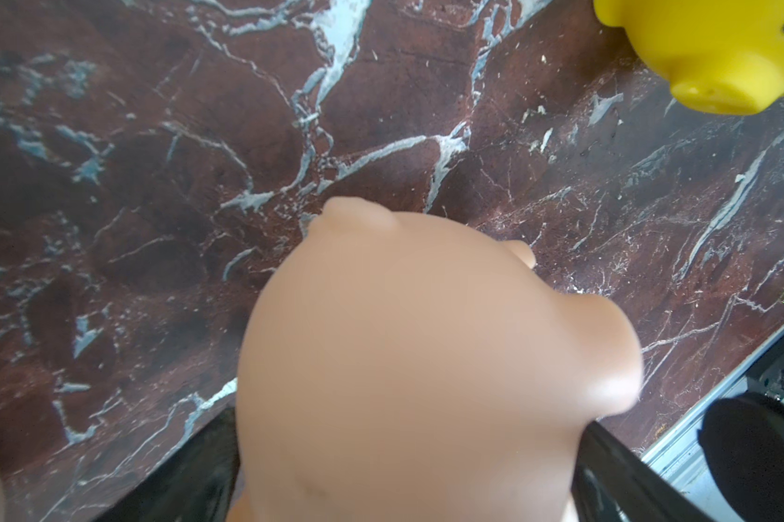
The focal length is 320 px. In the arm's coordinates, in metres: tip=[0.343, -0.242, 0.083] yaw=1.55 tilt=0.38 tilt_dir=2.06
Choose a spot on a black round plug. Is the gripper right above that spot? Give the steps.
Black round plug: at (768, 446)
Where the gripper would land: (354, 311)
Offset right in the picture ≈ 0.090 m
Offset up in the picture ≈ 0.001 m
Picture right, in the arm's axes = (cos(yaw), sin(yaw)) = (cos(1.55), sin(1.55)) = (0.021, 1.000)
Picture up, in the arm's axes = (-sin(yaw), cos(yaw)) = (-1.000, 0.021)
Move = offset right × picture right + offset up × picture up = 0.090 × (0.021, 1.000) + 0.001 × (-1.000, 0.021) = (0.001, 0.090) m
Goal = tip + move = (0.343, -0.242) + (0.001, 0.090) = (0.344, -0.152) m
Length of the move = √(0.001² + 0.090²) = 0.090 m
Lined up (within 0.02 m)? 0.090 ≥ 0.02, so no
